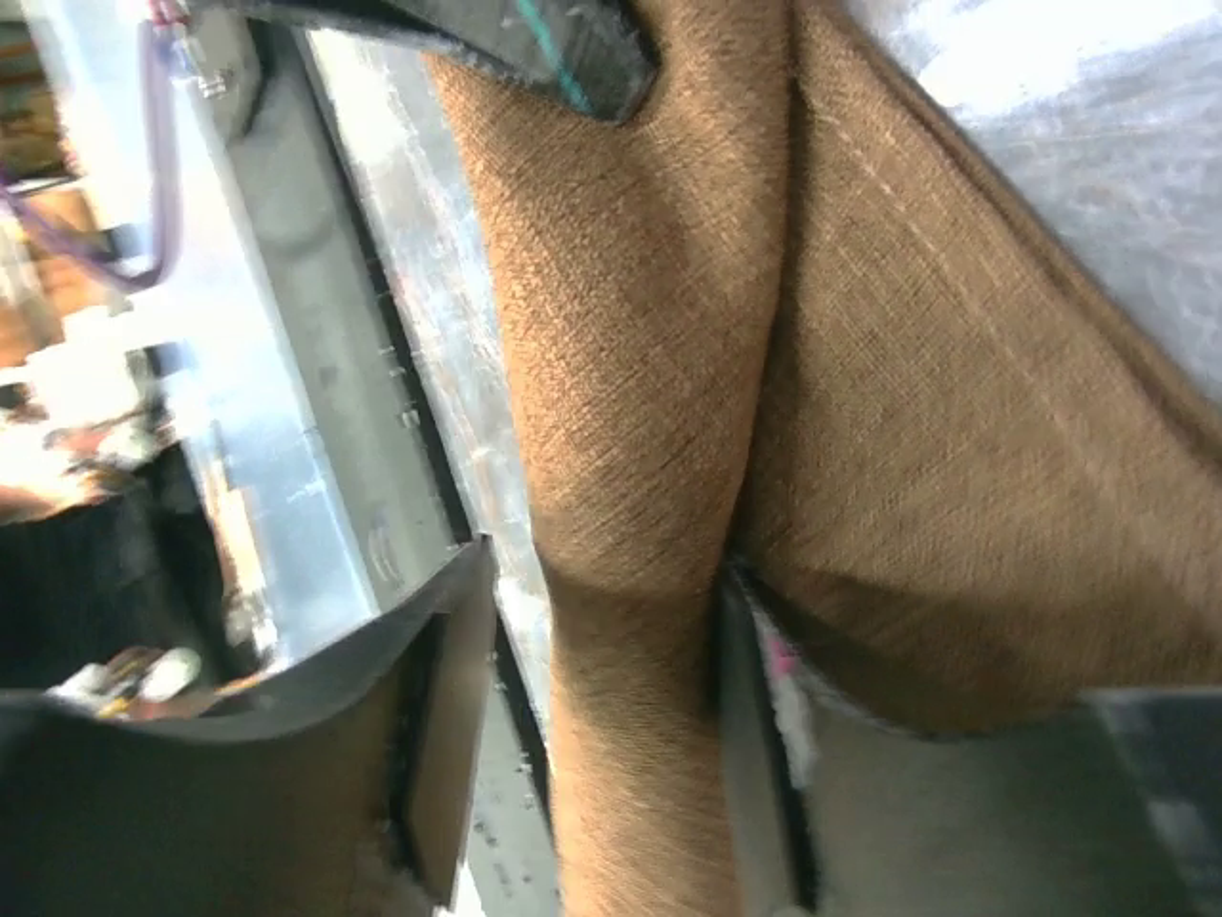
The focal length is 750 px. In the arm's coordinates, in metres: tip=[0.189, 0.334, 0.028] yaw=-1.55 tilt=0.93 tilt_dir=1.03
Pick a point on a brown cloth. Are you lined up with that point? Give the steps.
Brown cloth: at (783, 310)
Going straight down, the gripper lands at: (597, 564)
Gap right in the image ≈ 0.025 m
Gap up in the image ≈ 0.052 m
Image right, in the arm's axes = (cos(yaw), sin(yaw)) = (cos(-1.55), sin(-1.55)) = (0.021, -1.000)
Image up, in the arm's axes = (-sin(yaw), cos(yaw)) = (1.000, 0.021)
Move = gap right × image right + gap up × image up = 0.025 × (0.021, -1.000) + 0.052 × (1.000, 0.021) = (0.053, -0.024) m
Goal = tip + move = (0.189, 0.334) + (0.053, -0.024) = (0.242, 0.310) m
Distance to move = √(0.053² + (-0.024)²) = 0.058 m
Lined up (within 0.02 m)? 0.058 ≥ 0.02, so no
